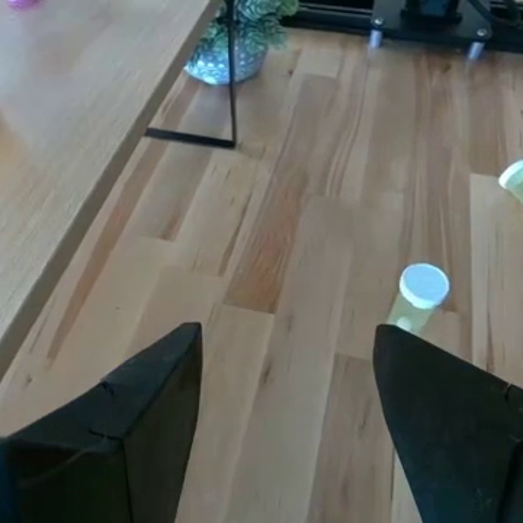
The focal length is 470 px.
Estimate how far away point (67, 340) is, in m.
0.320
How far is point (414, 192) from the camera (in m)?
0.393
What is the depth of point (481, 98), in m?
0.465
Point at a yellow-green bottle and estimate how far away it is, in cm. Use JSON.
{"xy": [423, 281], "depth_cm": 26.8}
